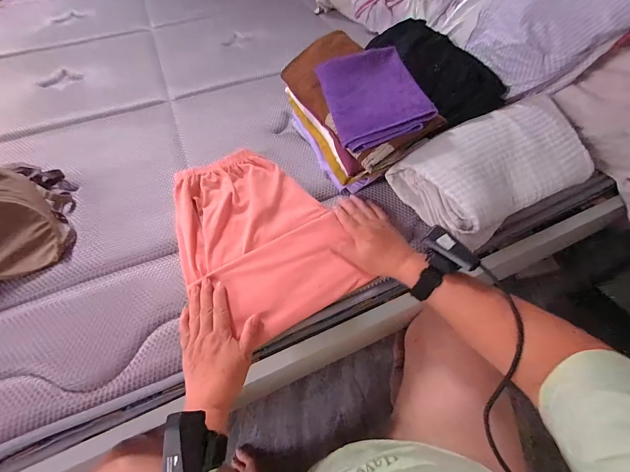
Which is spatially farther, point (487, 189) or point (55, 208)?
point (55, 208)

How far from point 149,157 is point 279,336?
1.526 ft

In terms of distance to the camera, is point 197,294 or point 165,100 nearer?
point 197,294

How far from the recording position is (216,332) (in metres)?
0.36

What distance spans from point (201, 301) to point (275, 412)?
52.2 centimetres

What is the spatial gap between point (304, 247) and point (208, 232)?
0.511ft

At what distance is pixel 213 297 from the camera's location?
0.39 m

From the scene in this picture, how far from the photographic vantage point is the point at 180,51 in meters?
0.78

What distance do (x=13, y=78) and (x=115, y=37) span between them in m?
0.29

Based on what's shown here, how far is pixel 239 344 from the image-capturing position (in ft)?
1.19

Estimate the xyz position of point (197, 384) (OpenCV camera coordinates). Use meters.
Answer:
(-0.140, 0.177, 0.338)

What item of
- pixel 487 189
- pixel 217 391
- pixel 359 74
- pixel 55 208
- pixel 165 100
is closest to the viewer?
pixel 217 391

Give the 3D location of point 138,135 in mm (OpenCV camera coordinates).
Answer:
(-385, -219, 616)

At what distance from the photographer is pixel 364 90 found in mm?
428

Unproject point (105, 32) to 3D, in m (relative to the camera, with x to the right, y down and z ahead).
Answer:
(-0.648, -0.628, 0.871)

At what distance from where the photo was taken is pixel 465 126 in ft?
1.45

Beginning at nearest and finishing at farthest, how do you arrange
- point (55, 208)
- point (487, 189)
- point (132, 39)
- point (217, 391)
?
1. point (217, 391)
2. point (487, 189)
3. point (55, 208)
4. point (132, 39)

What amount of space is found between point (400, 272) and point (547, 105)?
14.01 inches

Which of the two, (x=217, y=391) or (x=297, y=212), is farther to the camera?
(x=297, y=212)

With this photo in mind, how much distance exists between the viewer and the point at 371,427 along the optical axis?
72.7cm

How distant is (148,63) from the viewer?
0.77 m

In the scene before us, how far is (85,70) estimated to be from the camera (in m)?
0.75

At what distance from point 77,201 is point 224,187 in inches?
10.64
